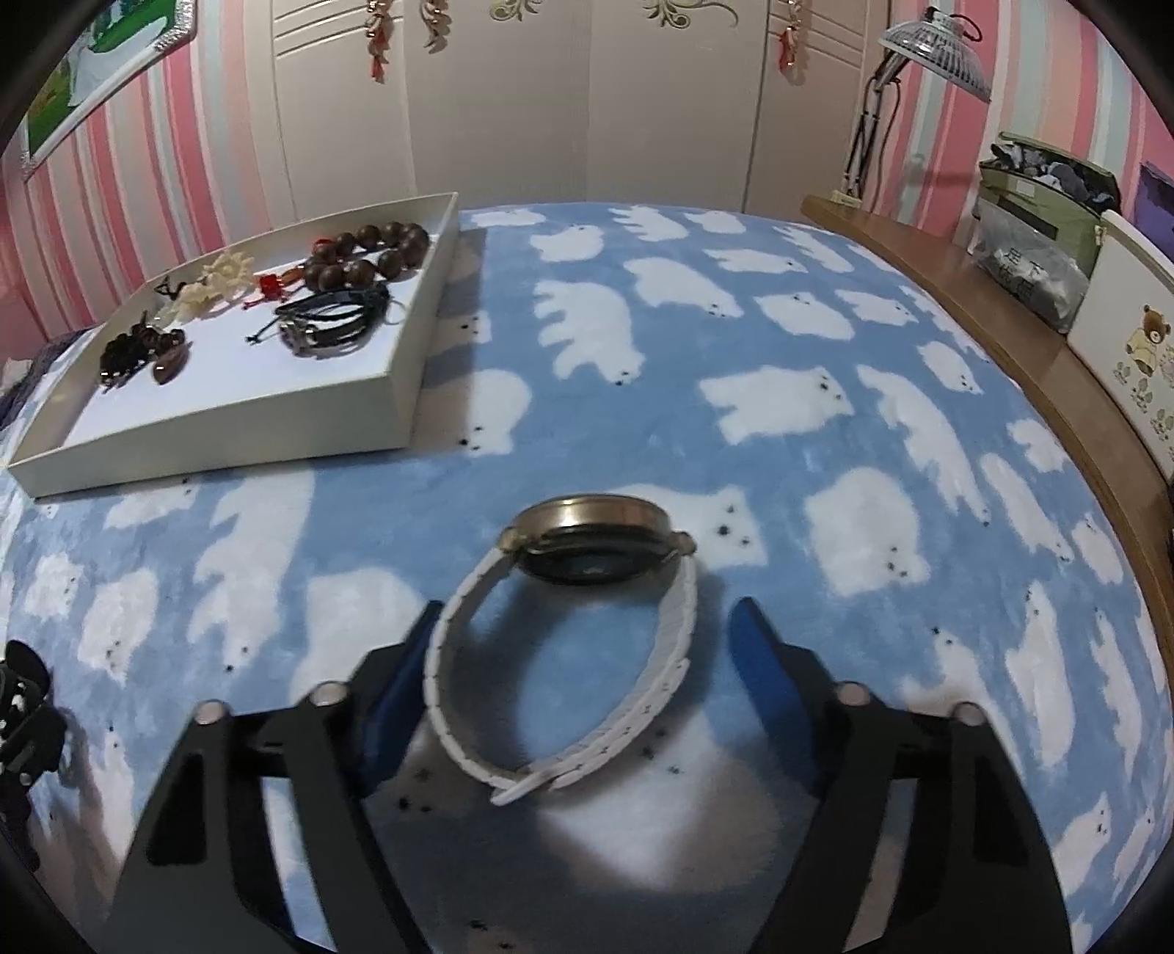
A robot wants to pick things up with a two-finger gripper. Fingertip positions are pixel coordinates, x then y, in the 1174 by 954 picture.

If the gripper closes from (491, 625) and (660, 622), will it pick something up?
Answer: No

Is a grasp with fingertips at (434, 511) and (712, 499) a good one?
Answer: No

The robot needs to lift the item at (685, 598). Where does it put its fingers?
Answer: [[420, 649], [728, 669]]

